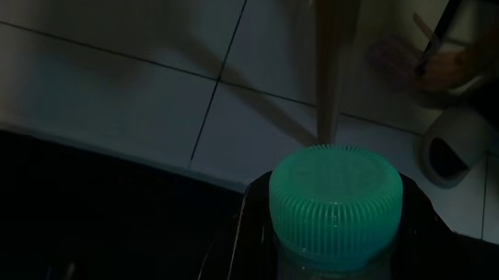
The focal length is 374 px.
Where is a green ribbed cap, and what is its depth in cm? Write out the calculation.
Location: (336, 205)
Edge pixels: (269, 209), (401, 209)
Size in the image = 401 - 269 = 132 px
Actual size ≈ 2.5 cm
Distance = focal length × actual size / size in the image = 374 × 2.5 / 132 = 7.1 cm
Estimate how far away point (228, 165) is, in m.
0.59
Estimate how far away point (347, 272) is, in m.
0.07
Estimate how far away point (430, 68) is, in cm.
63.5
